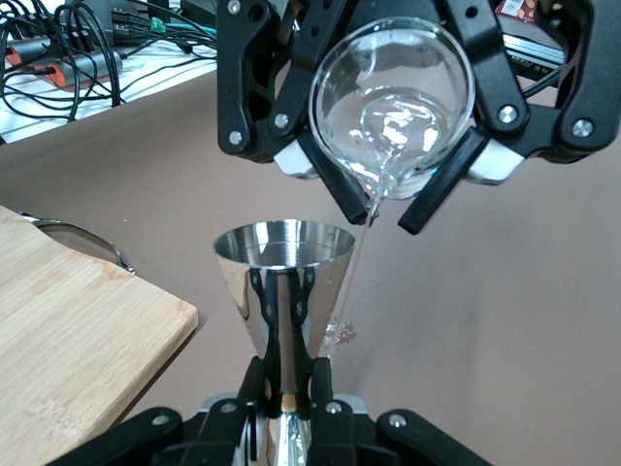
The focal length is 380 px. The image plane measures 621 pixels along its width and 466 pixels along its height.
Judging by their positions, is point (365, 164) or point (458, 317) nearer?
point (365, 164)

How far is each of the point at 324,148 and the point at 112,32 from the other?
58.3 centimetres

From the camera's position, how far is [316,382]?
0.136 m

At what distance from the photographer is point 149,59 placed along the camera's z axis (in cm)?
61.0

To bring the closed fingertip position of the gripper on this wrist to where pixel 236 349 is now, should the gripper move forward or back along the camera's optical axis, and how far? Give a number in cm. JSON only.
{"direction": "forward", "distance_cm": 9.4}

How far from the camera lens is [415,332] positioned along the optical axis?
298 mm

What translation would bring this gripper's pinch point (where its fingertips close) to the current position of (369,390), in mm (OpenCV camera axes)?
(48, 42, 90)

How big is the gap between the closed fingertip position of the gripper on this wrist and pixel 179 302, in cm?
12.5

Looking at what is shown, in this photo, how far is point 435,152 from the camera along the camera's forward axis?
0.455 ft

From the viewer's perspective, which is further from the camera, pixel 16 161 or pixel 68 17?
pixel 68 17

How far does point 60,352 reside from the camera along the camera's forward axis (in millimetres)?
217

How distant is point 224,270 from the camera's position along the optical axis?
12.2 cm

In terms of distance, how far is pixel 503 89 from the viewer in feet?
0.440

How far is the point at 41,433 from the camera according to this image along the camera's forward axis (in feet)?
0.611

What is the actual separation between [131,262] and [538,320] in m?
0.350

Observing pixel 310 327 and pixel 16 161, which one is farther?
pixel 16 161

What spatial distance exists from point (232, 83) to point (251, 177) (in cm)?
25.7

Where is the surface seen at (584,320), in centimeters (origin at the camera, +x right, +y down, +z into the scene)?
(24.9, 7.7, 34.2)

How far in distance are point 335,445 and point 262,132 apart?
125 millimetres

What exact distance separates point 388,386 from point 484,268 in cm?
17.9

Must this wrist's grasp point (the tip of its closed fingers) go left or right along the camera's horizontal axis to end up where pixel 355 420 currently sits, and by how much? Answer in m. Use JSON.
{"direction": "right", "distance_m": 0.023}

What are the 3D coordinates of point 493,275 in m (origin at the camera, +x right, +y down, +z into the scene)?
(0.176, 0.037, 0.366)

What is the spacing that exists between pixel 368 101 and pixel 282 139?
39 mm

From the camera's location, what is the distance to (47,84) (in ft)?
1.616

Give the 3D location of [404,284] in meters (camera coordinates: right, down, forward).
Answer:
(0.080, 0.042, 0.334)

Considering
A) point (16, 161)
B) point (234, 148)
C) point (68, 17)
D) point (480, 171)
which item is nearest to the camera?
point (480, 171)

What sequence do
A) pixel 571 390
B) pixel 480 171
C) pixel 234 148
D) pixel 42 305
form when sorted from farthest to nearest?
pixel 571 390 → pixel 42 305 → pixel 234 148 → pixel 480 171
